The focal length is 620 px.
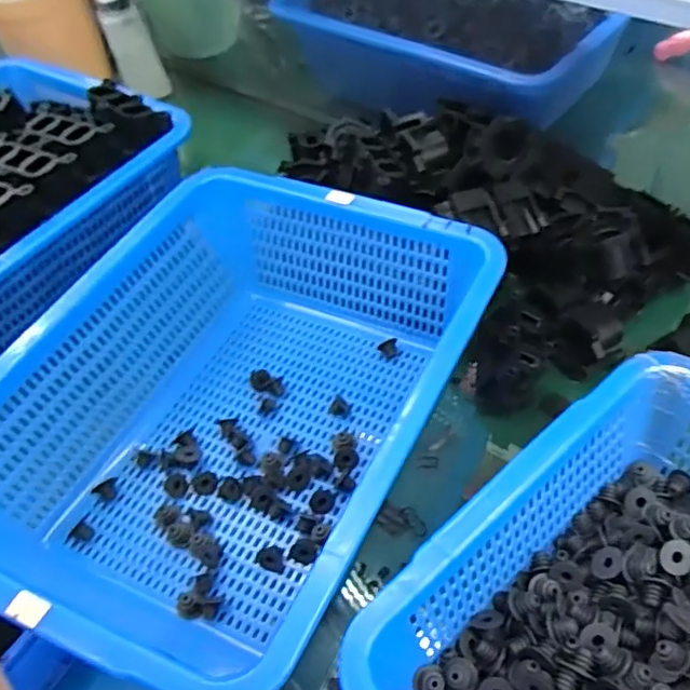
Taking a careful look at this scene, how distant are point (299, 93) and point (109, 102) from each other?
481mm

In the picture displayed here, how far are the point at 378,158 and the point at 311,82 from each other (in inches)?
20.49

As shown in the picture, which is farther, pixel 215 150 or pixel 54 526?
pixel 215 150

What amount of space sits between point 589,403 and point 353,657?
8.40 inches

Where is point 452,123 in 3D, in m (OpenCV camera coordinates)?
(0.110, -0.215, 0.640)

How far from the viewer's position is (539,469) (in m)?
0.364

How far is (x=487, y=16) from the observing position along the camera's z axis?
74.2cm

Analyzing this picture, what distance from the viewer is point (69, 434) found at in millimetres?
519

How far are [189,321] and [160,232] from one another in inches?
3.29

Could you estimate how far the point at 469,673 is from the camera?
34.0 centimetres

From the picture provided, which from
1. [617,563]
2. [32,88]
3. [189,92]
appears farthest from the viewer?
[189,92]

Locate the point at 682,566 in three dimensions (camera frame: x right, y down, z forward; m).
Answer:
(0.211, 0.138, 0.351)

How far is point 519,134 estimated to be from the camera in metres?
0.573

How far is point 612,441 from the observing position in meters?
0.406

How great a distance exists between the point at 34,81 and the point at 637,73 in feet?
2.488

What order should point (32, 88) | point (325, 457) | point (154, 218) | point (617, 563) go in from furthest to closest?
point (32, 88) → point (154, 218) → point (325, 457) → point (617, 563)

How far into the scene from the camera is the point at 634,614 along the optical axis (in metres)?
0.338

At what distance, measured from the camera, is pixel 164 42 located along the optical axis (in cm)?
108.9

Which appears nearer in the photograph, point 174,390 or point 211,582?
point 211,582

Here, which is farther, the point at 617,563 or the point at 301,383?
the point at 301,383

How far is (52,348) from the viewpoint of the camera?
1.649 ft

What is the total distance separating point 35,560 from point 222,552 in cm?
14.5

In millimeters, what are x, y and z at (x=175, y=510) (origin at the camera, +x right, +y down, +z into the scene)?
(-135, 135, 506)
